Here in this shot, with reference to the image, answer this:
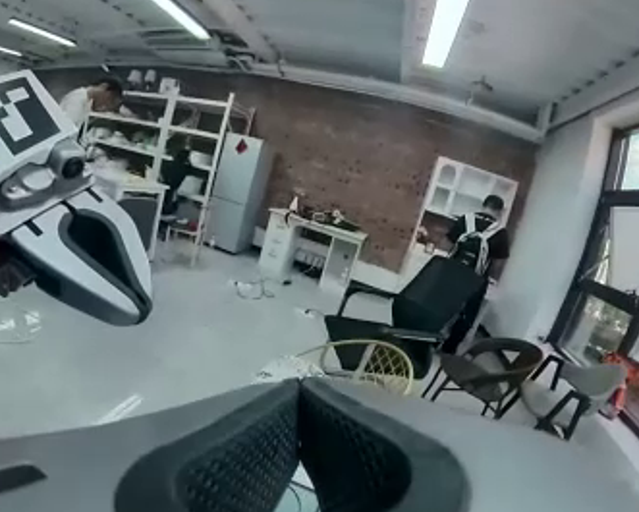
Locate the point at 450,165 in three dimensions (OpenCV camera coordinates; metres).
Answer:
(1.794, -1.202, 3.699)

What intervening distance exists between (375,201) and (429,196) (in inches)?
30.82

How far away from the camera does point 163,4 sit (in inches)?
89.08

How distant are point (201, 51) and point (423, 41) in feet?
11.260

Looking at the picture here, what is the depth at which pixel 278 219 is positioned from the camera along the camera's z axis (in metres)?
3.970

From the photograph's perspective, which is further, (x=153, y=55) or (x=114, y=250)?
(x=153, y=55)

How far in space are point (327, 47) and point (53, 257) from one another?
4501 mm

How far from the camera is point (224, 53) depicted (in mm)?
3831

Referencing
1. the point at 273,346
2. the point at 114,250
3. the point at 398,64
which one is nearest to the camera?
the point at 114,250

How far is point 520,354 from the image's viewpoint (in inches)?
67.84

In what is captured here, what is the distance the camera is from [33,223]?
0.152 metres

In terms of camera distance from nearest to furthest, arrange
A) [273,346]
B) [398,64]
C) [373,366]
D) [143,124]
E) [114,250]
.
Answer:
[114,250]
[373,366]
[273,346]
[398,64]
[143,124]

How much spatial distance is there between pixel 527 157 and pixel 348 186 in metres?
2.696

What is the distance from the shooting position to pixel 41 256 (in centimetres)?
14.9

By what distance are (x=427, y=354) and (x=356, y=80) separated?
3581mm

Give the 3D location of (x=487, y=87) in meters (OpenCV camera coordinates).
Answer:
(1.876, -1.796, 2.693)

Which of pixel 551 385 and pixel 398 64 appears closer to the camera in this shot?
pixel 551 385

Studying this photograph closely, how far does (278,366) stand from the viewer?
1.190 meters

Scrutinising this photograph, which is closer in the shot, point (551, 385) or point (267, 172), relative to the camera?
point (551, 385)

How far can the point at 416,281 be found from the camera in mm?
1911

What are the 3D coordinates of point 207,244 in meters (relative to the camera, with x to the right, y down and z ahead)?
(-1.684, -0.160, 4.211)

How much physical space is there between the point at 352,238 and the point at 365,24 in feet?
8.542

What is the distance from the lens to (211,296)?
2.800 meters
